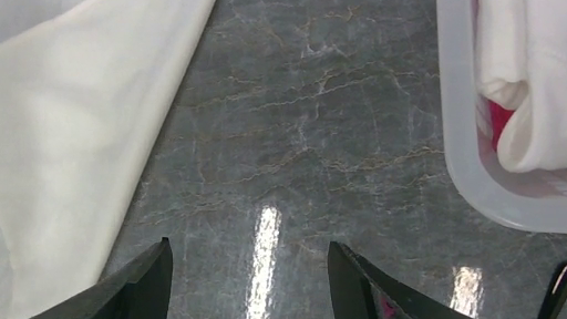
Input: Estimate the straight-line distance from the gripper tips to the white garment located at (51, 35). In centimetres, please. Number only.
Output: 38.0
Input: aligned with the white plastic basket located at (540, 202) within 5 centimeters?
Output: no
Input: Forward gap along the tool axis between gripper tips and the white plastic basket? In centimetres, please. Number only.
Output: 3.5
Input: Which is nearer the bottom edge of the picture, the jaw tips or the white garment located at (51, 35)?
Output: the jaw tips
